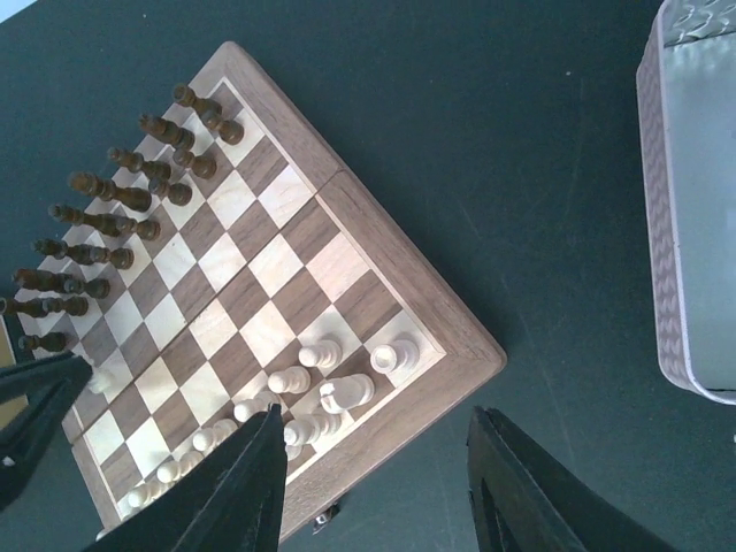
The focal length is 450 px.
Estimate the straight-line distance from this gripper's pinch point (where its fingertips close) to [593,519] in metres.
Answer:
0.049

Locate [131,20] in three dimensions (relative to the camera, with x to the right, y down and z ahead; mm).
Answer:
(-208, -231, 399)

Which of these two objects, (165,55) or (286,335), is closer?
(286,335)

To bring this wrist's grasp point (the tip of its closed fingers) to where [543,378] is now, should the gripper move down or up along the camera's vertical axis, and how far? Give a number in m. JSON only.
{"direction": "down", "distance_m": 0.020}

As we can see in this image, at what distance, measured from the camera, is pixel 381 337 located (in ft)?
0.808

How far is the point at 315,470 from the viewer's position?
0.254 meters

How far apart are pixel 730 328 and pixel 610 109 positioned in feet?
0.402

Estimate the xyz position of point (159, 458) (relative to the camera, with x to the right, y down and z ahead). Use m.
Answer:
(-0.136, 0.121, 0.298)

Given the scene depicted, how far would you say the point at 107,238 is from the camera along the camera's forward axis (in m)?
0.342

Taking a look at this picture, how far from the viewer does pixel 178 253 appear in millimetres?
311

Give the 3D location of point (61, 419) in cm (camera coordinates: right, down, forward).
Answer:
(-18.2, 8.5, 26.8)

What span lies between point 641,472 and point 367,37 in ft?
0.979

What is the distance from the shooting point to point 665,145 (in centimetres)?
18.1

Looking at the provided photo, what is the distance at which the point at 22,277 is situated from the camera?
32.1 centimetres

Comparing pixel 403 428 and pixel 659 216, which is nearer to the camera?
pixel 659 216

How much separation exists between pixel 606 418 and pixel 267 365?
0.613ft

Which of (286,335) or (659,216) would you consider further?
(286,335)

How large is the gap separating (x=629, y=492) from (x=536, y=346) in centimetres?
8.0

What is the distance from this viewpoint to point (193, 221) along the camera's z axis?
12.15 inches

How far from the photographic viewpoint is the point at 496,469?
2.93 inches

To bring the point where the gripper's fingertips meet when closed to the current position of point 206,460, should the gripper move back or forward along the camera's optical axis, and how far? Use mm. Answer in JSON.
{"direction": "back", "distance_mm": 27}

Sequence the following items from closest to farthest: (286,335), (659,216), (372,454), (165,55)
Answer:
(659,216) → (372,454) → (286,335) → (165,55)

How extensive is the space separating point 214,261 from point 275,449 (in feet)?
0.751

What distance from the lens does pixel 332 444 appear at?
251mm

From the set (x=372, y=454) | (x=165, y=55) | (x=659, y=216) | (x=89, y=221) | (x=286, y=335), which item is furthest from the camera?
(x=165, y=55)

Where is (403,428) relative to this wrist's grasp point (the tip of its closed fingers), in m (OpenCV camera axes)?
(0.018, 0.046, 0.141)

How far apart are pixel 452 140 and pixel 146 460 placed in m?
0.289
